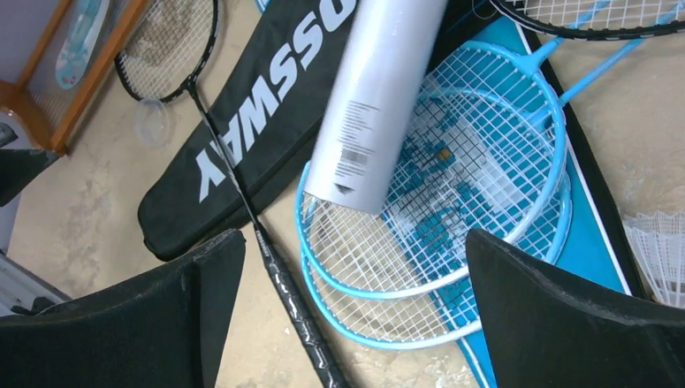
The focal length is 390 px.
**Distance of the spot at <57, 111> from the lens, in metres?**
0.612

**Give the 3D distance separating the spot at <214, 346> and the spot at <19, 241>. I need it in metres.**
0.734

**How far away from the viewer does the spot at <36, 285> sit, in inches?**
23.8

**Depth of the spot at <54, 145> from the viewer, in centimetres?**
59.2

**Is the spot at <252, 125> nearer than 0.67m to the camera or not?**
yes

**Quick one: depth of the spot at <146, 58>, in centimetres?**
53.8

